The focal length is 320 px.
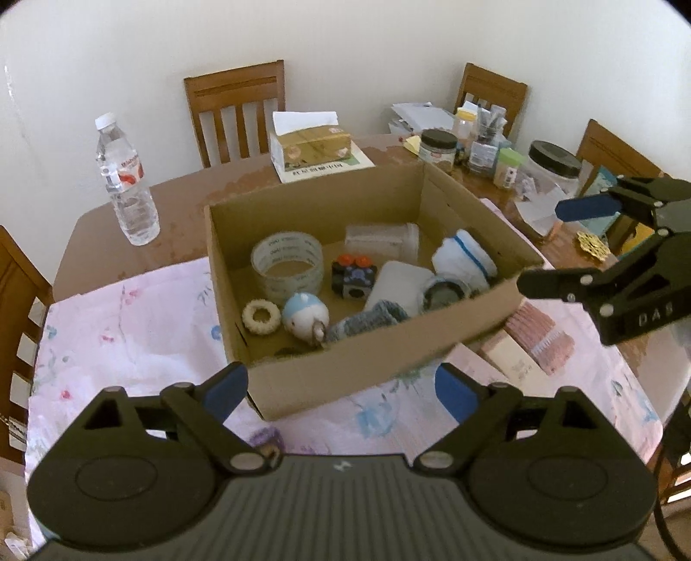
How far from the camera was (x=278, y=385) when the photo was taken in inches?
8.76

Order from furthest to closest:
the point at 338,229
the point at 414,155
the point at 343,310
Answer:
the point at 414,155 > the point at 338,229 > the point at 343,310

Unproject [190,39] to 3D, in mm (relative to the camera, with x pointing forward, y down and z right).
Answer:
(803, -915, -552)

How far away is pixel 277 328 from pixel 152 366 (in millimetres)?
148

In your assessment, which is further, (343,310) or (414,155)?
(414,155)

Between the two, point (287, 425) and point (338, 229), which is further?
point (338, 229)

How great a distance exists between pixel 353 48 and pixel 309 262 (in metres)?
1.17

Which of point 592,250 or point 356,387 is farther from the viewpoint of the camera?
point 592,250

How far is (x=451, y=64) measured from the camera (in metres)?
1.22

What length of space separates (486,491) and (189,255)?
1.518 feet

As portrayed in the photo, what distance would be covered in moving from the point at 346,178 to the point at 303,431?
11.19 inches

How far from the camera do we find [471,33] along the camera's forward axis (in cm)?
109.4

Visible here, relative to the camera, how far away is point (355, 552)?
0.04m

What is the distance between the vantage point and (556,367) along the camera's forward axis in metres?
0.28

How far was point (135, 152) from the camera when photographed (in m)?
0.37

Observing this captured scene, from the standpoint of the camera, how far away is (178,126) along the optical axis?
103.1cm

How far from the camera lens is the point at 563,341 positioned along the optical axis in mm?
288

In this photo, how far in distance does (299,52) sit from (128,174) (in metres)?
1.01

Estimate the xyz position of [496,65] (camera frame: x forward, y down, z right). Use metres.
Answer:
(1.067, -1.019, 0.703)

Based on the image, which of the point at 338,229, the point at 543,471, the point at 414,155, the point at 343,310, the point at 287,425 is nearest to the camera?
the point at 543,471

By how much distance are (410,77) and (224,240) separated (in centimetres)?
134.4

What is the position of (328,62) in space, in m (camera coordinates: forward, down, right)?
(1.073, -0.928, -0.054)

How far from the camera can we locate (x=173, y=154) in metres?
1.10
